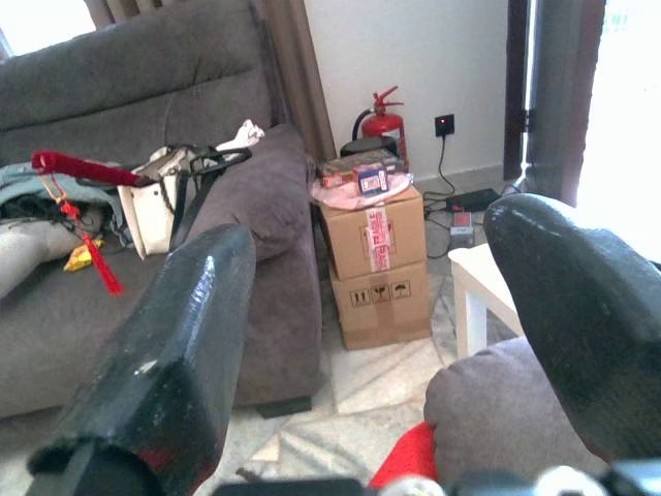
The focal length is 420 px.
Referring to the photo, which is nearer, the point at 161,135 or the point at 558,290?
the point at 558,290

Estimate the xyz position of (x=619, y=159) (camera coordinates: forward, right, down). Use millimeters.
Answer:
(875, 615, -185)

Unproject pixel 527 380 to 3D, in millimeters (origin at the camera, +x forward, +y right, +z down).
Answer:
(313, 150, 102)

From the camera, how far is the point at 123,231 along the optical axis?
3.180 feet

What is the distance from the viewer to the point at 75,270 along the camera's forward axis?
35.27 inches

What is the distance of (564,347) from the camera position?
7.5cm

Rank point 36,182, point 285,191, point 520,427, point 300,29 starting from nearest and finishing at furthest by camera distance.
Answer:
1. point 520,427
2. point 285,191
3. point 36,182
4. point 300,29

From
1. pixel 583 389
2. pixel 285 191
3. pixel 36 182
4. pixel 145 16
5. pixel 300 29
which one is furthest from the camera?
pixel 300 29

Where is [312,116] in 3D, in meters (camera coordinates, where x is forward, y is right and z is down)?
(1.461, -0.065, -0.460)

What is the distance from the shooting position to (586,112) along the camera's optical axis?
84.9 cm

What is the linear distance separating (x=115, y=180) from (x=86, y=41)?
0.62 metres

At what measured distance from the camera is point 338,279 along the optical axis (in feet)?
3.38

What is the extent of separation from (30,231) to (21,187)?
0.450ft

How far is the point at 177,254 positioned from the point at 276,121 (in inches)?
46.69

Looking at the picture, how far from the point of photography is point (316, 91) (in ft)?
4.63

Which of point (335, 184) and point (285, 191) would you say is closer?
point (285, 191)

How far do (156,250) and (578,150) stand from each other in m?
0.95

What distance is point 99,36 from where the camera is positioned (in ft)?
3.71

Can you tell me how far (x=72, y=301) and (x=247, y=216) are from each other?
17.05 inches

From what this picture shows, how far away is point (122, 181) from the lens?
2.620 feet

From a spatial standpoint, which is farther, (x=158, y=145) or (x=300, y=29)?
(x=300, y=29)

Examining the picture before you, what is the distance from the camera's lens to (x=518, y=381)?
0.32 meters

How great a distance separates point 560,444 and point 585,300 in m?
0.26
